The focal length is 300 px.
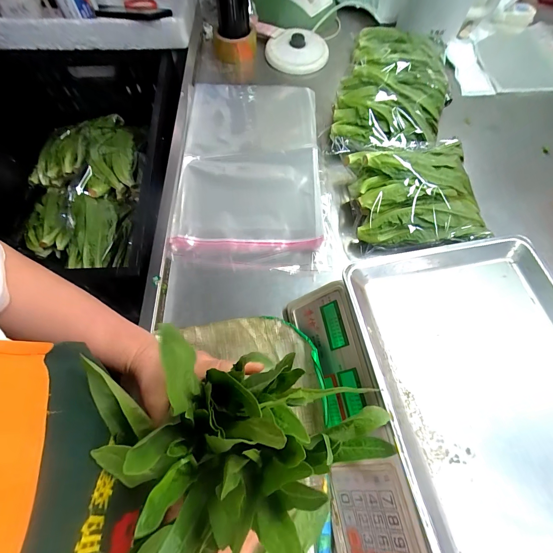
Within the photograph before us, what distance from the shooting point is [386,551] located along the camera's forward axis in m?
0.292

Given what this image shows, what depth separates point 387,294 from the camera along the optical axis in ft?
1.144

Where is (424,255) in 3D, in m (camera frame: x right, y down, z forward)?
(0.180, -0.026, 0.367)

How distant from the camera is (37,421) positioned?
0.181m

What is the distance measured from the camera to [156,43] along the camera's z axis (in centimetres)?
71.3

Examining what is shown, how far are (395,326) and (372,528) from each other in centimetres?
20.4

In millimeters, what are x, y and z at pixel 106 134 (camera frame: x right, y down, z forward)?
(-416, -347, 735)

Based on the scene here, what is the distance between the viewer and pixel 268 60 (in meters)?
0.648

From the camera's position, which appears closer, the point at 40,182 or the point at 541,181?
the point at 541,181

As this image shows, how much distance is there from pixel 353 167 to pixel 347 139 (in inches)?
2.17

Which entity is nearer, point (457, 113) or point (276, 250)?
point (276, 250)

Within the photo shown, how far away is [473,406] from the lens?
0.310 meters

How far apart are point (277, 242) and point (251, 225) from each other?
0.182 ft

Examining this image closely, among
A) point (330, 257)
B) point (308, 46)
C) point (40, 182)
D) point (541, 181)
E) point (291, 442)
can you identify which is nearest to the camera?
point (291, 442)

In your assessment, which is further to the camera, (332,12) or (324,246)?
(332,12)

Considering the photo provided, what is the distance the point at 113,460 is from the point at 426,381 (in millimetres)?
292

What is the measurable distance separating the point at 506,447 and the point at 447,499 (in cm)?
8.1

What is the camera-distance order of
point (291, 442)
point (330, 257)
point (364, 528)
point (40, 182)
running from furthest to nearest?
point (40, 182), point (330, 257), point (364, 528), point (291, 442)

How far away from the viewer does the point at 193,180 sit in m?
0.546

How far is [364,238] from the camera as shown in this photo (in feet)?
1.560

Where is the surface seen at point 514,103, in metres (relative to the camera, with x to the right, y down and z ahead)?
(0.497, -0.361, 0.628)

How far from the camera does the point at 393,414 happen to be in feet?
0.947

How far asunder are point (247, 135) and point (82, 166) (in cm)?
40.0
